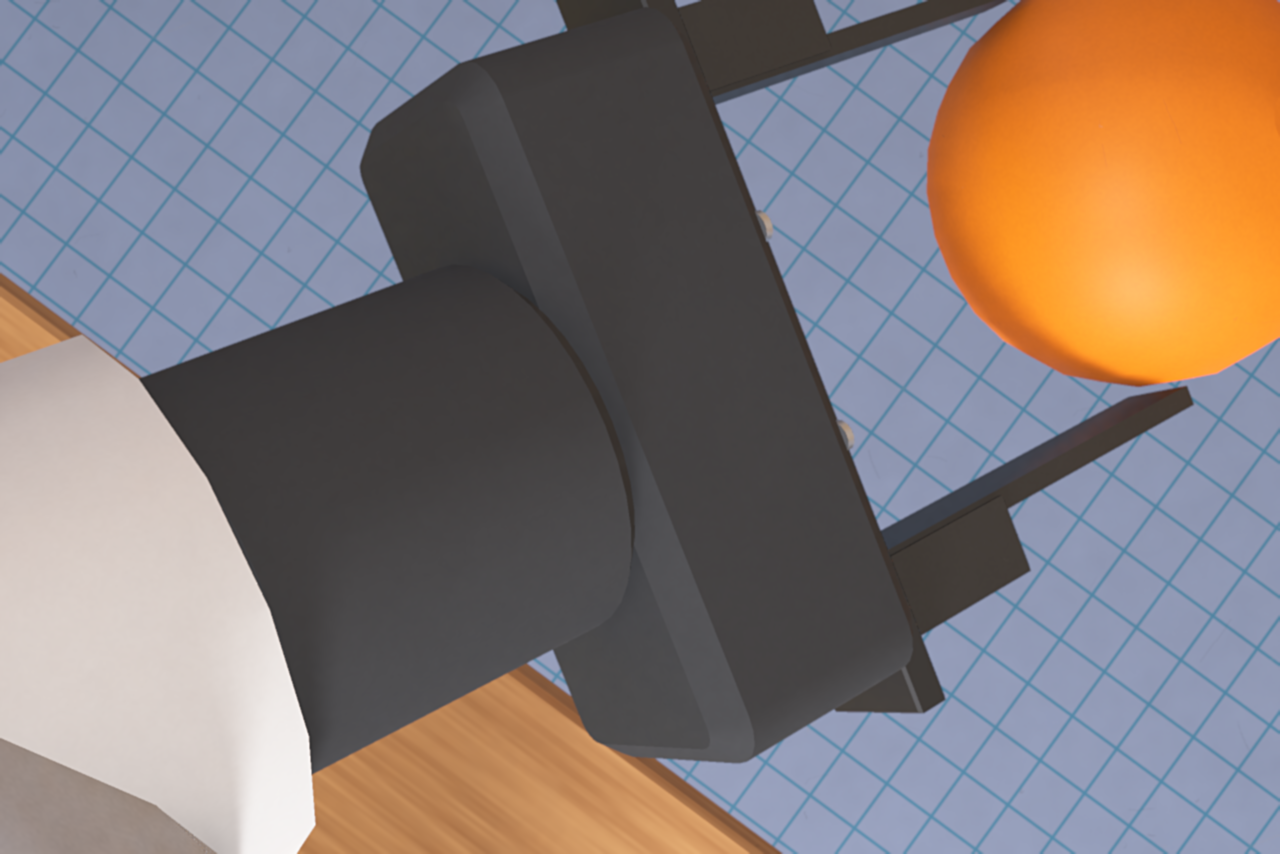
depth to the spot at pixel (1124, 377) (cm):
32.0
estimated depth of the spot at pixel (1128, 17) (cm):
29.8
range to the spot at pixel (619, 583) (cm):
24.6
